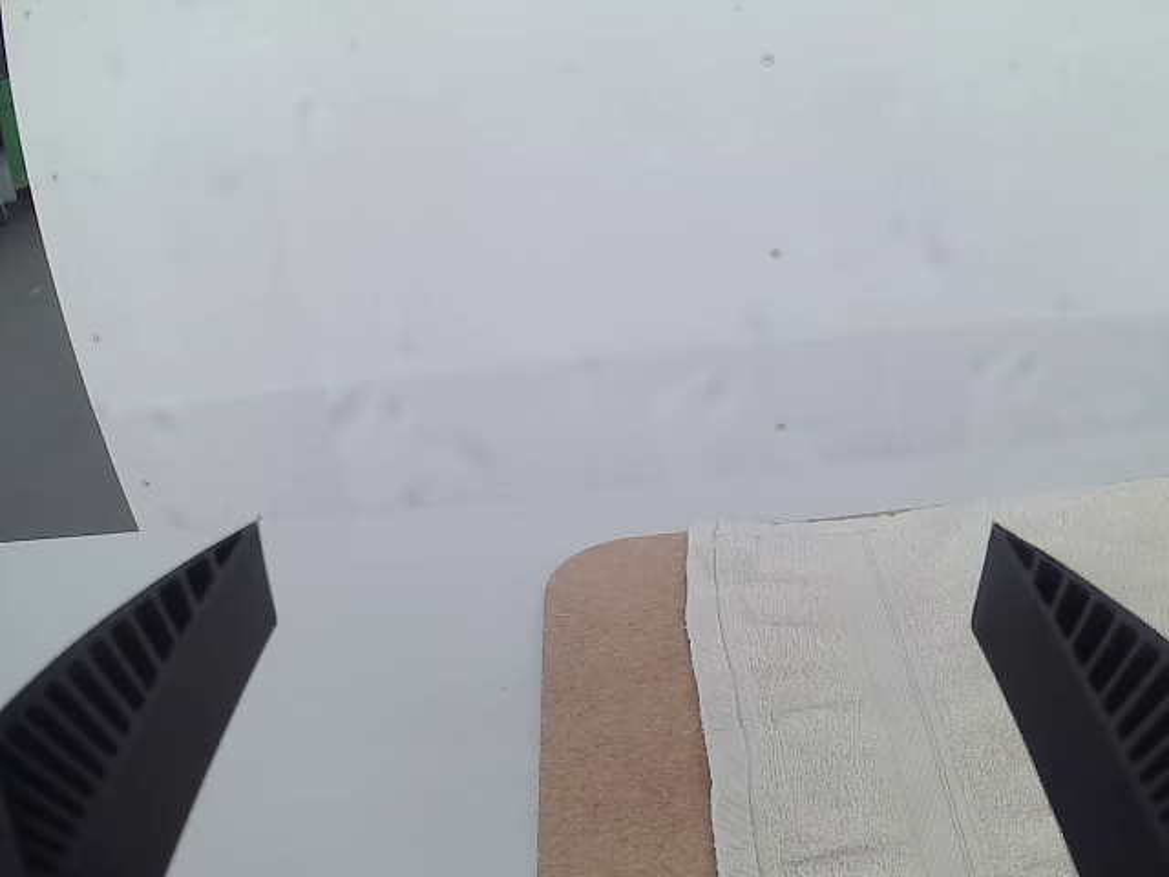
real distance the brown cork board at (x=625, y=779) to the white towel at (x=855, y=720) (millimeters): 88
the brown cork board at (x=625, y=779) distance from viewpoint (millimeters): 345
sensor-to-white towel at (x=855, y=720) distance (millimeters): 356
